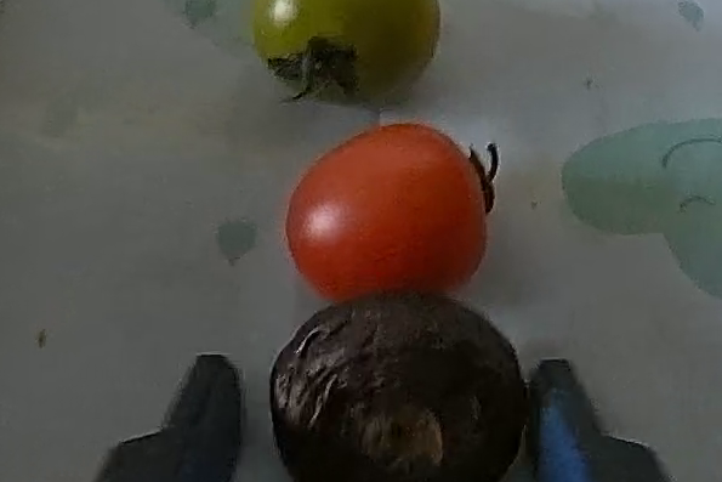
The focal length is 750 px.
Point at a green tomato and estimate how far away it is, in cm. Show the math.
Position in the image: (346, 7)
Opposite edges: (253, 16), (439, 16)
Span in pixels = 439 - 253 = 186 px
Actual span ~ 3.5 cm
Distance = focal length * actual span / span in pixels = 750 * 3.5 / 186 = 14.1 cm
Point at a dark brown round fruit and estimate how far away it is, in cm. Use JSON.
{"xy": [399, 391], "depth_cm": 10.2}
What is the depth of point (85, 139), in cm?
14.9
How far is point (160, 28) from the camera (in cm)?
16.4
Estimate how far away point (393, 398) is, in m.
0.101
